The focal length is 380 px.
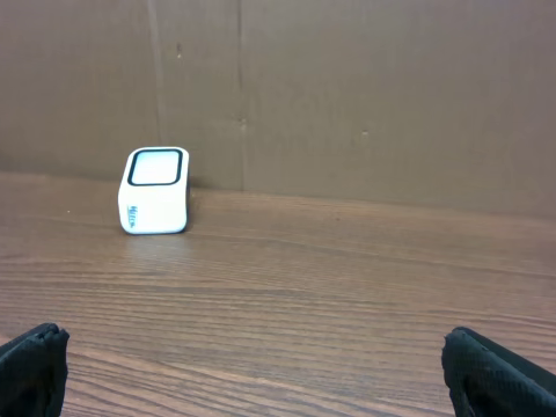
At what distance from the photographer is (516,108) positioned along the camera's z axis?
0.529m

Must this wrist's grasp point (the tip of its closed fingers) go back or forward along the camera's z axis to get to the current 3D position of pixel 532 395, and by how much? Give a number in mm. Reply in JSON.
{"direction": "back", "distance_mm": 28}

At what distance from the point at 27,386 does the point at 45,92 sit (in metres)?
0.720

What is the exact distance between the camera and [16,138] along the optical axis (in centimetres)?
70.2

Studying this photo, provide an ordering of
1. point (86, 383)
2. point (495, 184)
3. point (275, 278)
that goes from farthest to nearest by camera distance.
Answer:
point (495, 184)
point (275, 278)
point (86, 383)

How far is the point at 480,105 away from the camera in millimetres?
536

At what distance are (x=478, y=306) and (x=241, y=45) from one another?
463 millimetres

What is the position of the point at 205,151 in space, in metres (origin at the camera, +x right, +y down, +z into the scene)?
(-0.124, -0.098, 0.638)

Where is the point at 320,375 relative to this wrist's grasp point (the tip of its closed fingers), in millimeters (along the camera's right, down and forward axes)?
(38, 103, 214)

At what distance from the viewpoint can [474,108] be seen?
0.539 m

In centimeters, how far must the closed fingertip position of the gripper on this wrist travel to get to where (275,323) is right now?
27.9

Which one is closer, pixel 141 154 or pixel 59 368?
pixel 59 368

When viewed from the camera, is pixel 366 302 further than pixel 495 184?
No

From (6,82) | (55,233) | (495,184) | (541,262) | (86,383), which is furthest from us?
(6,82)

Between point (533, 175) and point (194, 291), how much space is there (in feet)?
1.677

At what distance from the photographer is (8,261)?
0.445 meters

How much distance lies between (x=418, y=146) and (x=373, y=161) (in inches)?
2.72

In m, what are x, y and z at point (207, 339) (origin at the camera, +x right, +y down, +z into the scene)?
(-0.064, 0.120, 0.340)

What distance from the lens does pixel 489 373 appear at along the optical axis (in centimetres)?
7.8

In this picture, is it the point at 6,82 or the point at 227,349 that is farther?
the point at 6,82

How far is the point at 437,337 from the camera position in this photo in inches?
13.90

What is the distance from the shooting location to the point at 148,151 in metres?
0.555

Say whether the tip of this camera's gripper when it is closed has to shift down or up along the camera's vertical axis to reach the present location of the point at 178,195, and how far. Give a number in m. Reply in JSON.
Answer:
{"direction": "up", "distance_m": 0.052}

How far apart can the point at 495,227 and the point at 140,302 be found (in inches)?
19.43

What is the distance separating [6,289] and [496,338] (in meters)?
0.501

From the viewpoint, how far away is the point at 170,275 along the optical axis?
0.429m

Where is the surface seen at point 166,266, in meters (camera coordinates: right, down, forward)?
(-0.134, 0.070, 0.443)
